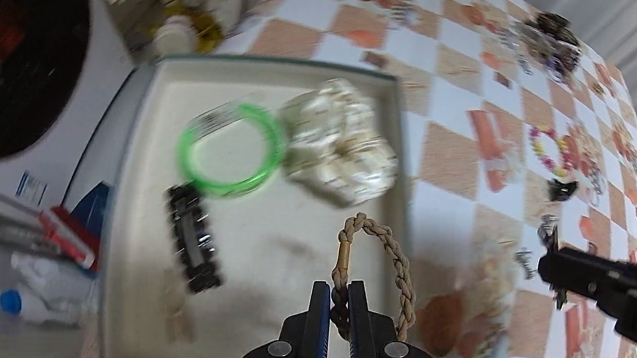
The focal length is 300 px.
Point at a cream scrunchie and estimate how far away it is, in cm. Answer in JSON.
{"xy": [337, 155], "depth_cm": 21.6}
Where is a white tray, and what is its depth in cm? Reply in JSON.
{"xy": [275, 237], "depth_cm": 21.5}
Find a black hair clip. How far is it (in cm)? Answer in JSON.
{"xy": [195, 250], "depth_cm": 19.5}
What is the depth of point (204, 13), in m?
0.768
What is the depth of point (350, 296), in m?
0.111
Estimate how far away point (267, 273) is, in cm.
20.7
